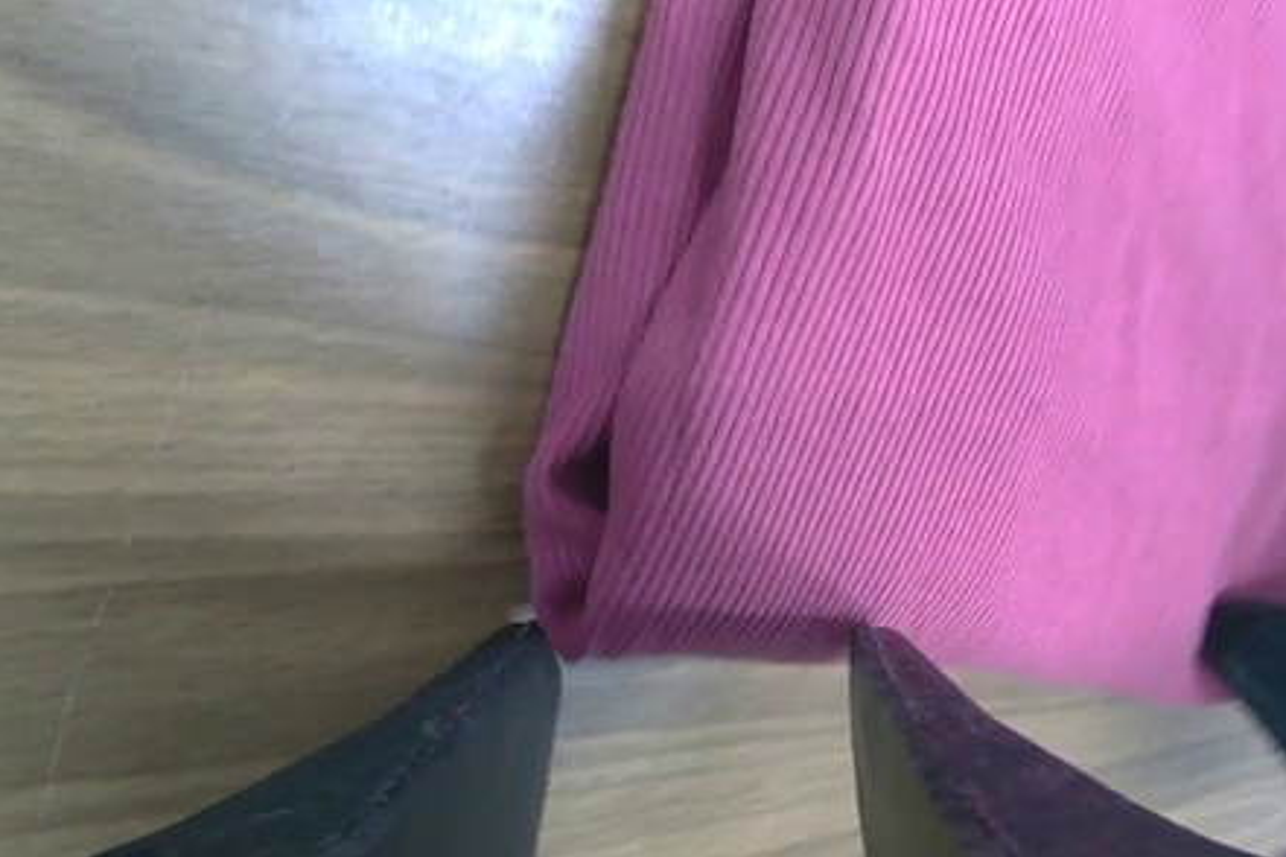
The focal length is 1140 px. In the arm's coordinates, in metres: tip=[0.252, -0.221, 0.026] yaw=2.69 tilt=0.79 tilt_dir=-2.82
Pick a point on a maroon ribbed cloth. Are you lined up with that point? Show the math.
Maroon ribbed cloth: pixel (1051, 147)
Where the gripper would land if it went straight down: (698, 648)
Error right in the picture ≈ 0.054 m
Error up in the picture ≈ 0.062 m
Picture right, in the arm's axes = (cos(yaw), sin(yaw)) = (cos(2.69), sin(2.69)) = (-0.900, 0.436)
Picture up, in the arm's axes = (-sin(yaw), cos(yaw)) = (-0.436, -0.900)
Move = error right × picture right + error up × picture up = 0.054 × (-0.900, 0.436) + 0.062 × (-0.436, -0.900) = (-0.076, -0.032) m
Goal = tip + move = (0.252, -0.221) + (-0.076, -0.032) = (0.176, -0.253) m
Distance to move = √((-0.076)² + (-0.032)²) = 0.082 m
Lined up (within 0.02 m)? 0.082 ≥ 0.02, so no
